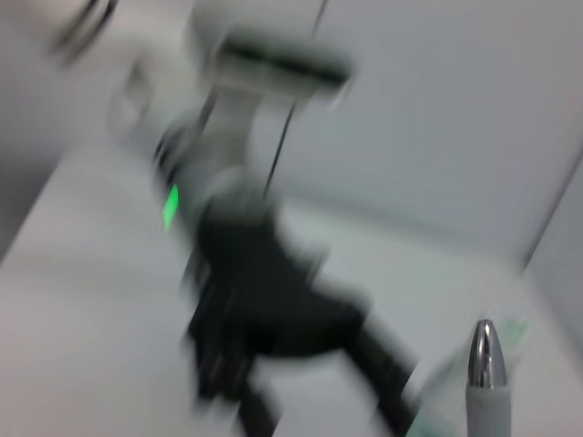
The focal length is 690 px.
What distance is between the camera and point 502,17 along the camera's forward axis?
0.776 m

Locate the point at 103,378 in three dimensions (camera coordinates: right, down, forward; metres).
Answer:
(-0.148, 0.126, 0.554)

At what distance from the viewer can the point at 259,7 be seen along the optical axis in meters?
0.757

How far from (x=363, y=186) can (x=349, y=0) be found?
22.9 cm

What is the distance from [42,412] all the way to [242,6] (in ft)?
1.510

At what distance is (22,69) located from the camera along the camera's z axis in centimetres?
77.0

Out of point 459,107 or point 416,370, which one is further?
point 459,107

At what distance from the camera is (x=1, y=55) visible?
2.495 feet

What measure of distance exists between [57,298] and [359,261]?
37.0cm

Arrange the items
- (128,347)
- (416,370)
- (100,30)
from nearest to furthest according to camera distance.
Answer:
(100,30) → (128,347) → (416,370)

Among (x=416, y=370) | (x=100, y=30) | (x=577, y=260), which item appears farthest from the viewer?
(x=577, y=260)

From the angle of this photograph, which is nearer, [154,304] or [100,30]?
[100,30]

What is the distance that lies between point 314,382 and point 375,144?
0.337m

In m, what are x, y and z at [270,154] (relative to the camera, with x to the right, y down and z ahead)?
(-0.025, -0.078, 0.848)

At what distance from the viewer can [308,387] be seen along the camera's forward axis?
24.25 inches

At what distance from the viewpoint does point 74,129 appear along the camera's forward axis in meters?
0.808

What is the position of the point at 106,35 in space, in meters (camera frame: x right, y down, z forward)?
(-0.123, -0.122, 0.472)

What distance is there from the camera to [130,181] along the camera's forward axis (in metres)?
0.848

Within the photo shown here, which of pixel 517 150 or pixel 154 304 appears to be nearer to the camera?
pixel 154 304

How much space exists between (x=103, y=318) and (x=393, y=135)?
412 mm

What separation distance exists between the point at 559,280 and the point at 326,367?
34.6cm

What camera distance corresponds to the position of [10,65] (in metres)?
0.767

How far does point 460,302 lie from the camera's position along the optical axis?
0.837 m
